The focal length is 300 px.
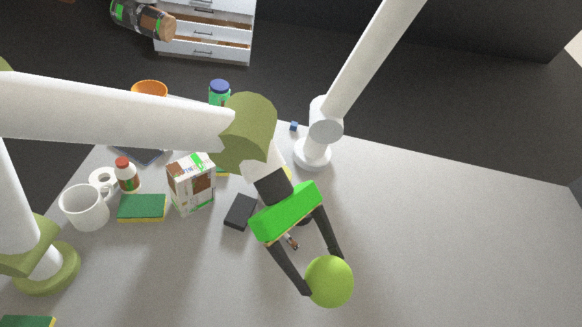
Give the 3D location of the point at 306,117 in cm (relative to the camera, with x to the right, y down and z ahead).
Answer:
(12.4, -37.2, 244.2)

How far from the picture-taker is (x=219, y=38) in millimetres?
2384

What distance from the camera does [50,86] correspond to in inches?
11.85

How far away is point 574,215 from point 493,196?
0.330 meters

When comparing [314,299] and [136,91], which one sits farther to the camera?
[136,91]

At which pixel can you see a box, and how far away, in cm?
(191, 183), 71.4 cm

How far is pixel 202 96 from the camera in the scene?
7.695 feet

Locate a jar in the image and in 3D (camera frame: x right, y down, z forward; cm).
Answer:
[147, 21], at (-31.9, -31.7, 66.9)

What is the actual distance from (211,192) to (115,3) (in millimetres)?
485

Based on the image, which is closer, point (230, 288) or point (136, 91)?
point (230, 288)

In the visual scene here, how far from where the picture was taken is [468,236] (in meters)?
0.962

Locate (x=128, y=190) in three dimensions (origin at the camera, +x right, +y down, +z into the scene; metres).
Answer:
(-0.432, 0.072, 0.801)

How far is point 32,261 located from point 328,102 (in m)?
0.720

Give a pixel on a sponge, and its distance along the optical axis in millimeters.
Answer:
(141, 207), 769 millimeters

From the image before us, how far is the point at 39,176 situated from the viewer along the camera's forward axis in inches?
65.98

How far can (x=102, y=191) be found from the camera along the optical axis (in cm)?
79.9

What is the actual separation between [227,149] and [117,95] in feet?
0.476

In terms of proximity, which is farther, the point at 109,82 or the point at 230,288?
the point at 109,82

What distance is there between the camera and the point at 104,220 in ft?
2.437

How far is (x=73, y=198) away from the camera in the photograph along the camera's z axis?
725mm
